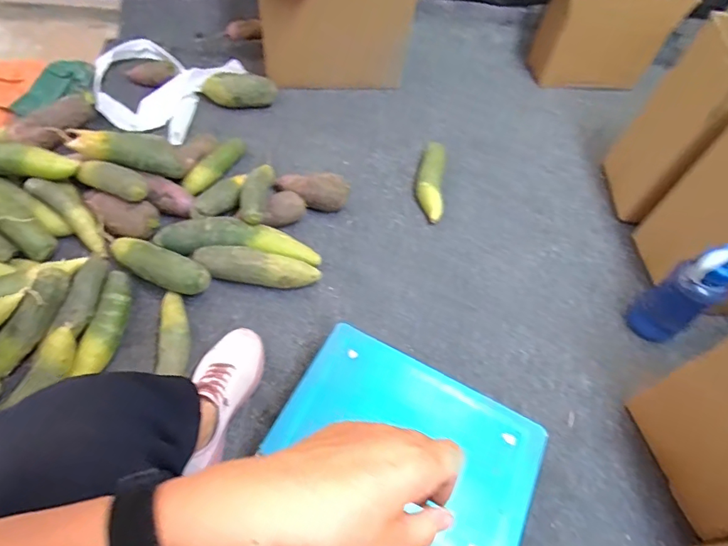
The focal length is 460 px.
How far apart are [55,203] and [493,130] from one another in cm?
94.2

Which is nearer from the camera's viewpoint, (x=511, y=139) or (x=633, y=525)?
(x=633, y=525)

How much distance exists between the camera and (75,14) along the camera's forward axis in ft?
4.581

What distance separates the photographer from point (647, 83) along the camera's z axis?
121.2 cm

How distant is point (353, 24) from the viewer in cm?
105.9

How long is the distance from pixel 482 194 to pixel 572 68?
48.5cm

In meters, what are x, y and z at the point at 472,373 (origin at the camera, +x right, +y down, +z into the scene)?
(0.177, 0.165, 0.778)

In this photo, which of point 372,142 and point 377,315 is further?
point 372,142

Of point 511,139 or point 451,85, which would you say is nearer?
point 511,139

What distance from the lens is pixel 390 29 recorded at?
42.23 inches

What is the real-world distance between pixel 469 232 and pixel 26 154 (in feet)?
2.797

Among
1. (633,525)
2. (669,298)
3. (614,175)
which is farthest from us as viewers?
(614,175)

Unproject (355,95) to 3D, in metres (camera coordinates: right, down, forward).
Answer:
(-0.024, -0.442, 1.148)

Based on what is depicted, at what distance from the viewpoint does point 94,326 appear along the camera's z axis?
711mm

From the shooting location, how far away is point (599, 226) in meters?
0.993

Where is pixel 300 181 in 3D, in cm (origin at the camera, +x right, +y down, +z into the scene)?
(-13.0, -18.4, 91.4)

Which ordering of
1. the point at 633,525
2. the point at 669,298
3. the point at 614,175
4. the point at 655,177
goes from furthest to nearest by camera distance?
the point at 614,175 > the point at 655,177 > the point at 669,298 > the point at 633,525

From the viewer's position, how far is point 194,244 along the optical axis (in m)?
0.804

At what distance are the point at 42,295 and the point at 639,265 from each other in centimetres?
105.0

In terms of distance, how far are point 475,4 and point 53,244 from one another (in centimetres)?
119.4

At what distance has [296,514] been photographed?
0.669 ft

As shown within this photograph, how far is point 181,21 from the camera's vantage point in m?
1.341

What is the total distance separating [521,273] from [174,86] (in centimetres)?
88.4
